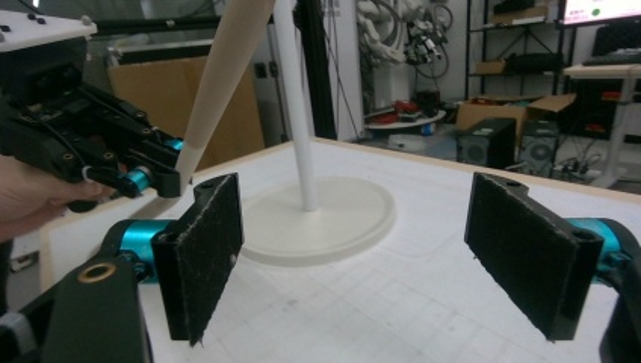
true distance the spot at pixel 514,153 to the spot at pixel 133,159: 1.94 m
direct distance the spot at pixel 499,133–the spot at pixel 235,188: 1.79 m
Euclidean distance the spot at pixel 546,307 to the spot at pixel 557,61: 3.06 m
lens-to-spot at pixel 133,159 distance: 0.23 m
closest between the spot at pixel 499,133 and the spot at pixel 557,61: the spot at pixel 499,133
the spot at pixel 248,103 distance to camera: 1.90 m
the spot at pixel 514,153 depth (from camera): 1.77 m
